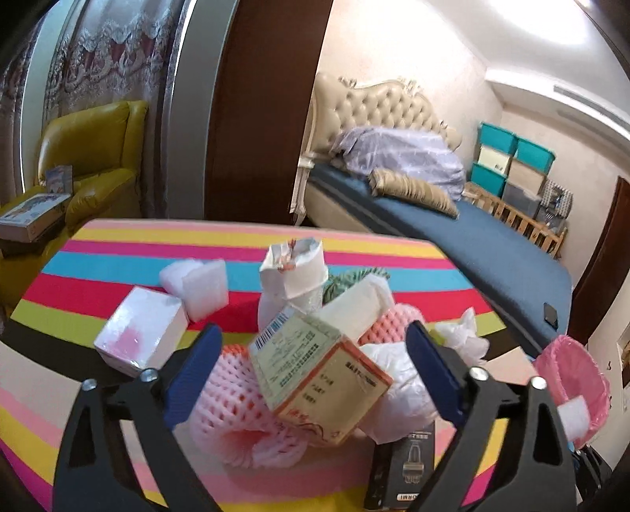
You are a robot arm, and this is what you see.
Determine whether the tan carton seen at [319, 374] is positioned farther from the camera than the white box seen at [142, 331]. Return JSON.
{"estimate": false}
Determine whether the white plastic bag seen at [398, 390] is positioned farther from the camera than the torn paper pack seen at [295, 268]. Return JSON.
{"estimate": false}
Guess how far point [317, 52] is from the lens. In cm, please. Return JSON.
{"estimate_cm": 51.5}
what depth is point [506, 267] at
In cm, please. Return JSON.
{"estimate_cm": 89.3}
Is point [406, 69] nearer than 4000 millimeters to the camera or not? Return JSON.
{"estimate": true}
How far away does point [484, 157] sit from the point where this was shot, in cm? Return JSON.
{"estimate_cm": 264.4}
